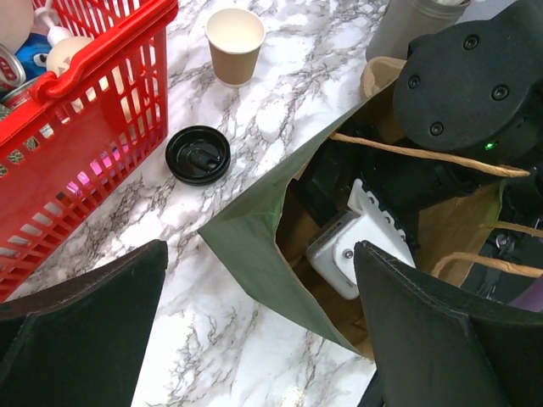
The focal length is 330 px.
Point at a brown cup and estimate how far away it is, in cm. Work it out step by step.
Position in the image: (234, 30)
Edge pixels: (208, 39), (258, 54)
Span in the image = sqrt((258 - 208)^2 + (54 - 39)^2) = 52 px
Real span: about 7.5 cm
Depth = focal length * real span / span in the image = 330 * 7.5 / 52 = 47.6 cm
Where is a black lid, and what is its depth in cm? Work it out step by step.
Position in the image: (198, 150)
Edge pixels: (165, 155), (230, 155)
Span in the image = 230 - 165 = 65 px
Real span: about 9.0 cm
Depth = focal length * real span / span in the image = 330 * 9.0 / 65 = 45.7 cm
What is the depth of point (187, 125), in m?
0.517
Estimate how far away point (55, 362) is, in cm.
7.4
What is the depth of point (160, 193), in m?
0.474
